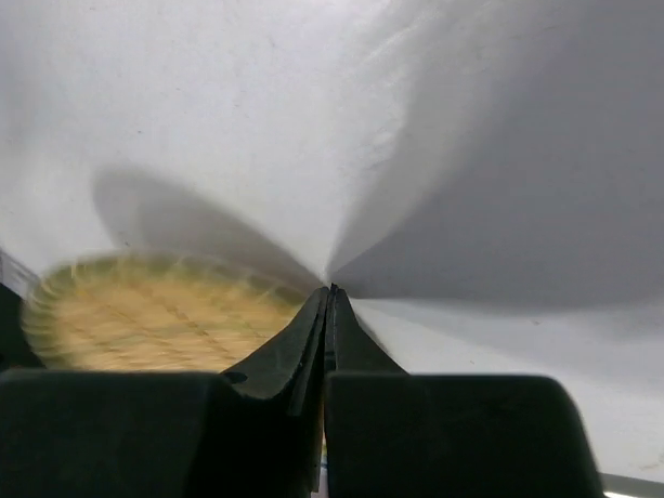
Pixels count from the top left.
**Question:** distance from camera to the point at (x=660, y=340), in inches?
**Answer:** 3.8 in

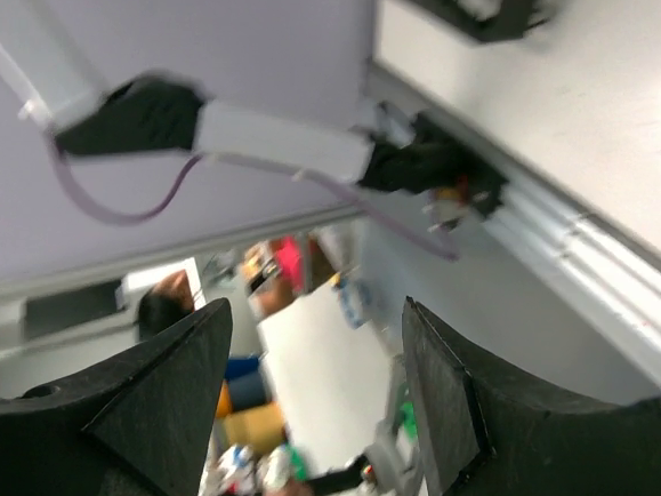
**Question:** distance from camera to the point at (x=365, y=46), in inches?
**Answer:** 30.4 in

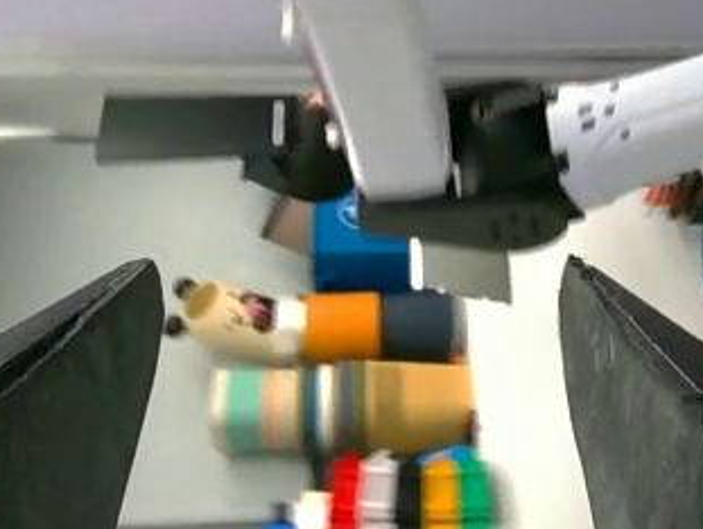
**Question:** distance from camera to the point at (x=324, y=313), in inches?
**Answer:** 113.0 in

